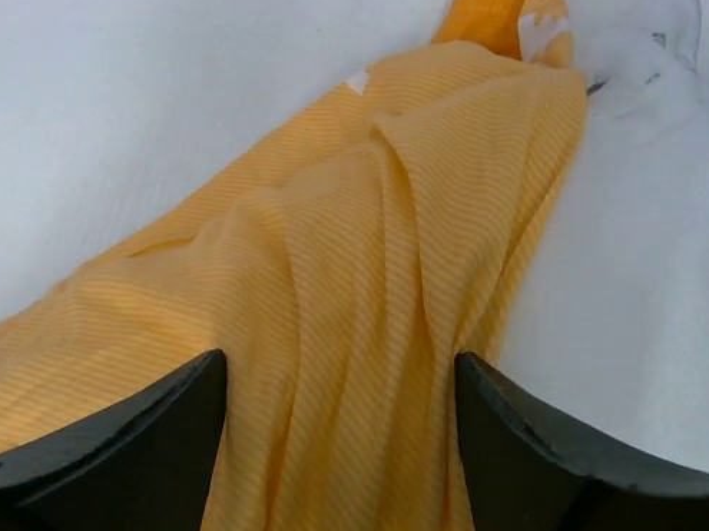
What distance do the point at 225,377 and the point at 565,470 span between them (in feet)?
0.317

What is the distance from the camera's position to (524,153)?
0.526 feet

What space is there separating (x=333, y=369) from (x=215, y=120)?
216 mm

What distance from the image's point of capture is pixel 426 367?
0.141 m

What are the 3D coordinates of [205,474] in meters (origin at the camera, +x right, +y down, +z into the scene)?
(-0.035, 0.048, 0.128)

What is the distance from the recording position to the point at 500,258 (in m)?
0.147

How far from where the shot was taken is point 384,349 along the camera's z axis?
0.143m

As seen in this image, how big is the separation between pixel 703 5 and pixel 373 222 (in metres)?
0.243

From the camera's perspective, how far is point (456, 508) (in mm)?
128

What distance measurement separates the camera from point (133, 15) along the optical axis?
0.317m

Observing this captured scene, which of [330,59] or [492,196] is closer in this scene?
[492,196]

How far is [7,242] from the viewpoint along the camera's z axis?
33.6cm

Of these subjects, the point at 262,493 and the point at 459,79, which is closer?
the point at 262,493

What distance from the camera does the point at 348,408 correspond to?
13.7cm

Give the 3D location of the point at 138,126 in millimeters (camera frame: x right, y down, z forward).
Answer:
(-122, -78, 321)

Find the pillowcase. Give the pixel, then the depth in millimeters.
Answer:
(334, 232), 156 millimeters

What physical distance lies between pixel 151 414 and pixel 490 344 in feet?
0.282

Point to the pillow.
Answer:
[678,264]

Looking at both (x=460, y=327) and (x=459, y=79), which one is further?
(x=459, y=79)
